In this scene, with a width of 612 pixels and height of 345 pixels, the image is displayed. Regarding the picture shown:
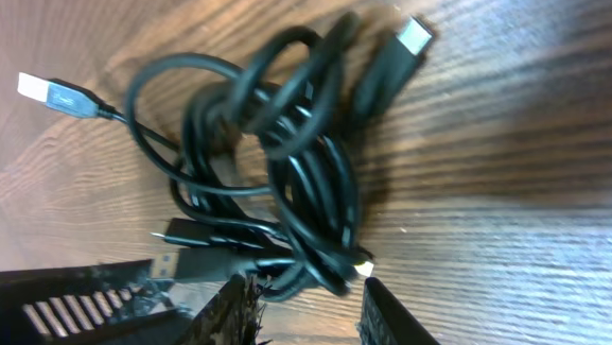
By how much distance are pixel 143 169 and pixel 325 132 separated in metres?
0.172

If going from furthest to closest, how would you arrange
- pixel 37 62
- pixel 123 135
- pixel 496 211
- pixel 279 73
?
pixel 37 62
pixel 123 135
pixel 279 73
pixel 496 211

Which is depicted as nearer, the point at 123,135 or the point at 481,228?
the point at 481,228

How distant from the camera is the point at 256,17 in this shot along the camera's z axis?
0.417 feet

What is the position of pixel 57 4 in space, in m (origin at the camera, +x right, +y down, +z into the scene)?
(-0.158, -0.107, 0.219)

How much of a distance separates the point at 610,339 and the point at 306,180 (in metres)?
0.095

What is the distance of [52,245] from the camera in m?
0.510

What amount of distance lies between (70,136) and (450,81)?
0.310 m

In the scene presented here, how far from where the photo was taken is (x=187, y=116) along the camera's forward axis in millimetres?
145

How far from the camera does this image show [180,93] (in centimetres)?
17.3

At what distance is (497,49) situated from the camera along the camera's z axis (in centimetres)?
8.5

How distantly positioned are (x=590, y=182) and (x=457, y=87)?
4.0cm

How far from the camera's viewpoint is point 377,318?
0.252 ft

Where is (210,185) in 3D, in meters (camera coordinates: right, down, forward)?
(-0.042, 0.006, 0.154)

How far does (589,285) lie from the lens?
0.301 feet

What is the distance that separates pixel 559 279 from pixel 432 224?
3.8 centimetres

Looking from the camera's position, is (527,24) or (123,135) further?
(123,135)

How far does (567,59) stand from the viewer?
0.252ft

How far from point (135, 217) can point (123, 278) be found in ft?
0.413

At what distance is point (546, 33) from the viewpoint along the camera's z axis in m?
0.078

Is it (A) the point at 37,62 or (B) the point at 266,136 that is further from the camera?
(A) the point at 37,62

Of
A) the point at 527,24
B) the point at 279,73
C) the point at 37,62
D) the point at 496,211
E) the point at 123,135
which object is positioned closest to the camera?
the point at 527,24

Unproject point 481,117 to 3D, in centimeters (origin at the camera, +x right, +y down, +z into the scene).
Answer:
(4.8, -1.5, 9.3)
